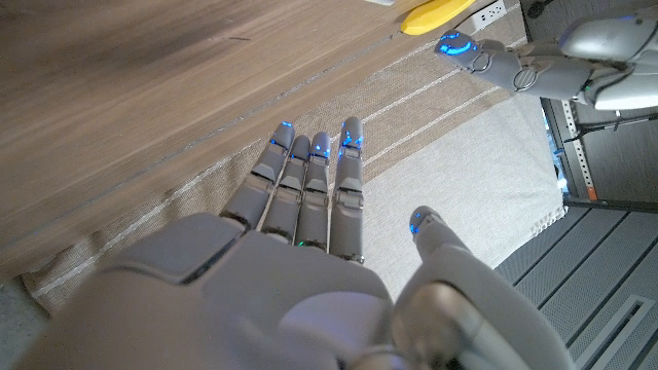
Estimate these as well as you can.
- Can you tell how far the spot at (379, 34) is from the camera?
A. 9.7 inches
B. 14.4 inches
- B
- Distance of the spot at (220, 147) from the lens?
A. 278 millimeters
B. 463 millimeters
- B
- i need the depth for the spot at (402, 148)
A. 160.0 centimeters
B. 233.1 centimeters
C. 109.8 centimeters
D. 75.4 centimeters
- D
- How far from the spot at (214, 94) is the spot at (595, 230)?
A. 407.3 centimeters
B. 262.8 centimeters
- B
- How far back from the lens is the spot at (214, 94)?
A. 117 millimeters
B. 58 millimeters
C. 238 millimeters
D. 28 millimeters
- C
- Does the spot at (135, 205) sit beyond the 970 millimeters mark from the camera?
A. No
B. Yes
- A
